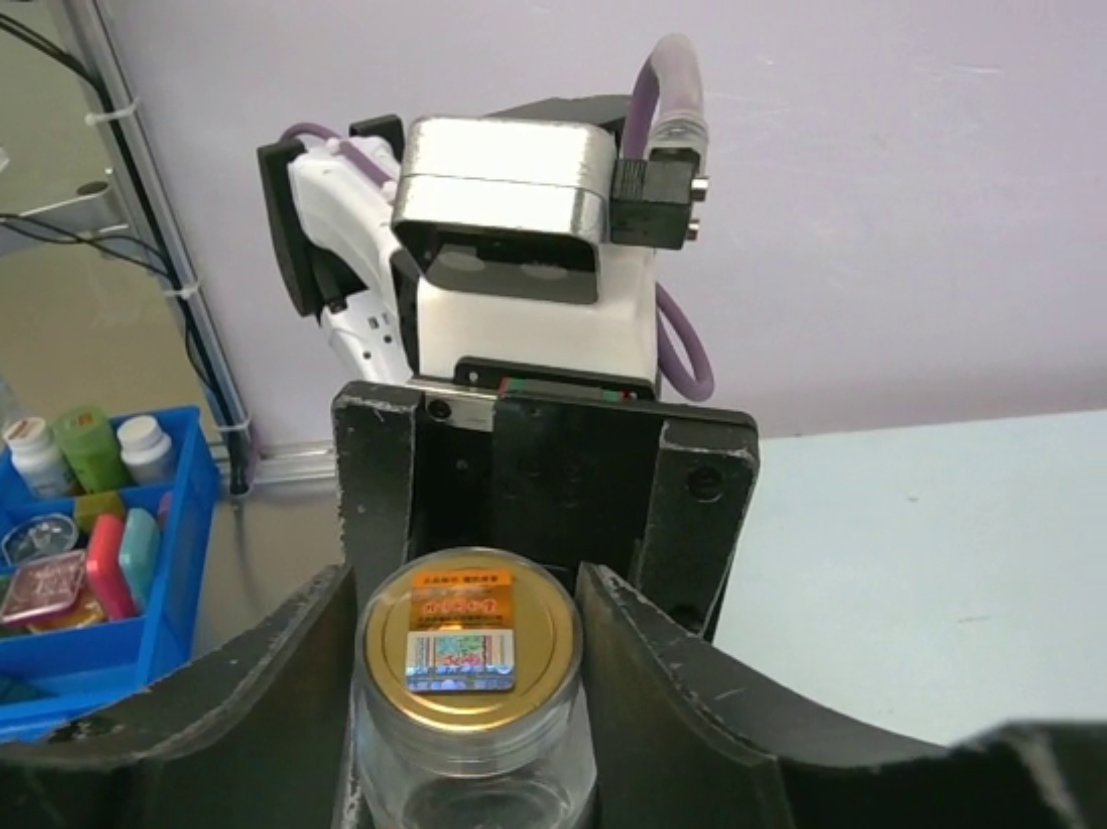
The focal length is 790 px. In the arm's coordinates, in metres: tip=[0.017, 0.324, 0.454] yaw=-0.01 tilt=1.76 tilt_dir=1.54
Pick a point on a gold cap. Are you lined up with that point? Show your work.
Gold cap: at (545, 610)
Spot straight below the gripper: (464, 578)
Error right in the image ~ 0.015 m
Error up in the image ~ -0.008 m
Image right, in the arm's axes = (cos(yaw), sin(yaw)) = (cos(-0.01), sin(-0.01)) = (1.000, -0.010)
Image up, in the arm's axes = (-sin(yaw), cos(yaw)) = (0.010, 1.000)
Move = error right * image right + error up * image up = 0.015 * (1.000, -0.010) + (-0.008) * (0.010, 1.000) = (0.015, -0.008) m
Goal = tip + move = (0.017, 0.324) + (0.015, -0.008) = (0.032, 0.316) m
Length of the move = sqrt(0.015**2 + (-0.008)**2) = 0.017 m
Lined up (within 0.02 m)? 0.017 < 0.02, so yes
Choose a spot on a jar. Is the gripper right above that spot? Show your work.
Jar: at (472, 741)
Spot straight below the gripper: (464, 578)
Error right in the image ~ 0.000 m
Error up in the image ~ -0.030 m
Image right, in the arm's axes = (cos(yaw), sin(yaw)) = (cos(-0.01), sin(-0.01)) = (1.000, -0.010)
Image up, in the arm's axes = (-sin(yaw), cos(yaw)) = (0.010, 1.000)
Move = error right * image right + error up * image up = 0.000 * (1.000, -0.010) + (-0.030) * (0.010, 1.000) = (0.000, -0.030) m
Goal = tip + move = (0.017, 0.324) + (0.000, -0.030) = (0.017, 0.294) m
Length of the move = sqrt(0.000**2 + (-0.030)**2) = 0.030 m
Lined up (within 0.02 m)? 0.030 >= 0.02, so no
